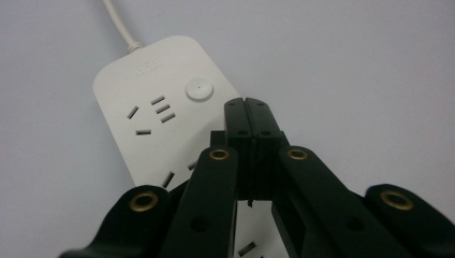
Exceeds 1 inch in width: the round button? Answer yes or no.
No.
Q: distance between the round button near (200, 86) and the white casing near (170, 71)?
0.8 inches.
